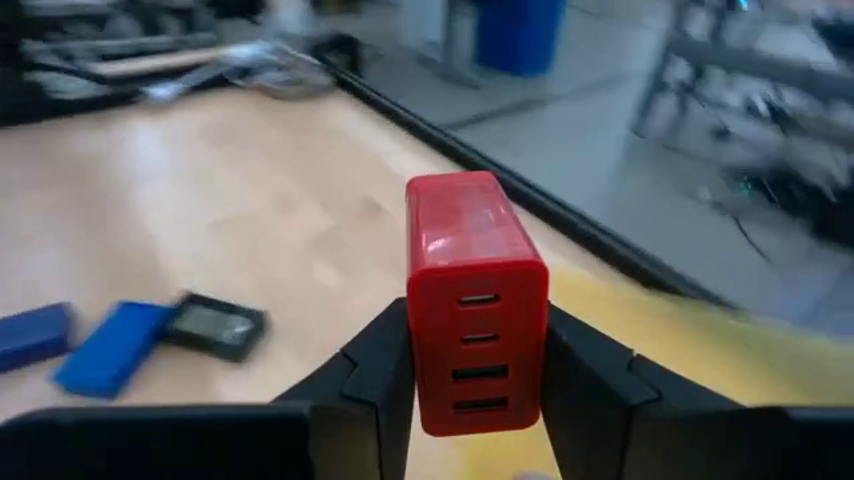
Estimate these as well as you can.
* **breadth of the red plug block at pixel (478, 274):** 1.1in
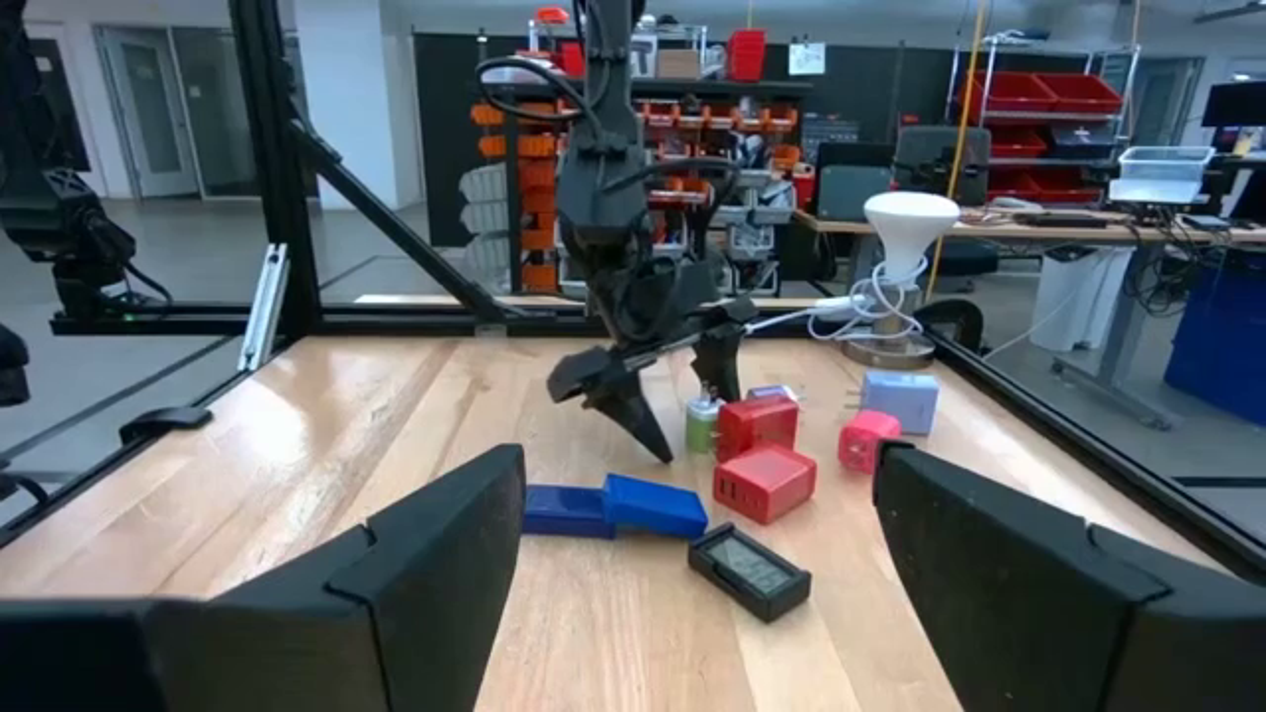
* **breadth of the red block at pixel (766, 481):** 2.2in
